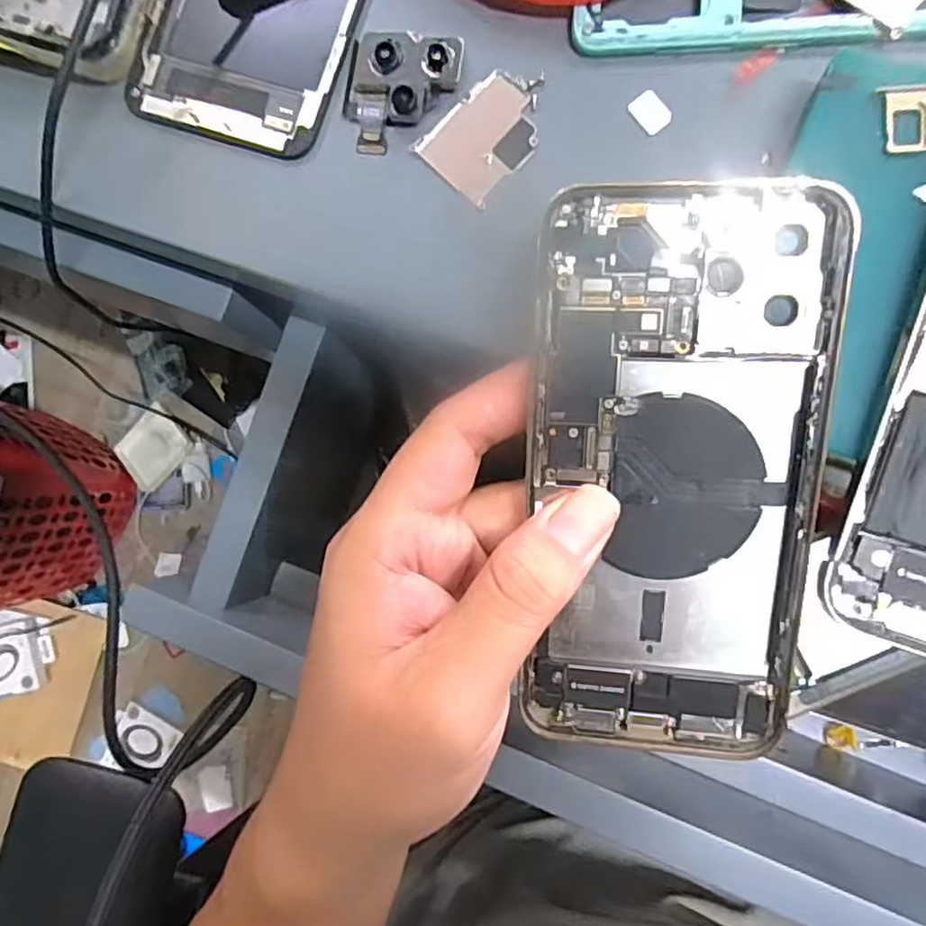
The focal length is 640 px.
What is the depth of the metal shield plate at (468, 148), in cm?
21.0
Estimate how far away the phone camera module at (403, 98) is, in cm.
21.2
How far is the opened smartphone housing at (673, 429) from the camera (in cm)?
18.1
